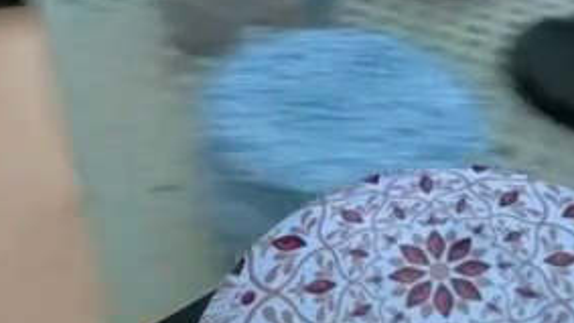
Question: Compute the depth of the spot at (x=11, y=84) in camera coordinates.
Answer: 43.1 cm

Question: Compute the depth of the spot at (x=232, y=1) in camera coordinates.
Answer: 19.4 cm

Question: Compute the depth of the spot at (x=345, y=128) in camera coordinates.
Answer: 12.1 cm

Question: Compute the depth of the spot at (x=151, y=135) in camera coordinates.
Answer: 17.8 cm

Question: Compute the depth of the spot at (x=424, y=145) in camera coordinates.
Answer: 12.6 cm

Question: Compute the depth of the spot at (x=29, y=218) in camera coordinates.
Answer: 34.5 cm

